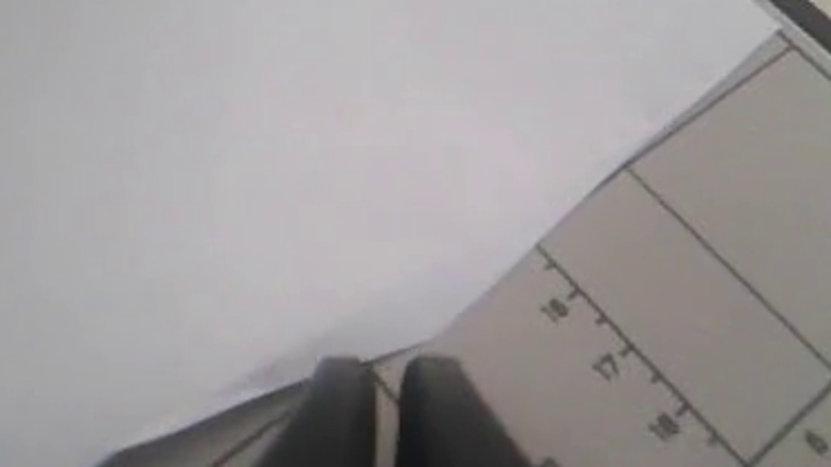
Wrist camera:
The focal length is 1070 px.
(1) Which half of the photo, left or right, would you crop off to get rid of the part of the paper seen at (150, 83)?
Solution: left
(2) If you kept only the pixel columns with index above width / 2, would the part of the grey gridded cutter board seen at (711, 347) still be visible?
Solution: yes
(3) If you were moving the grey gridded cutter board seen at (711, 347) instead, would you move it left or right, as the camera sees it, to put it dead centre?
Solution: left
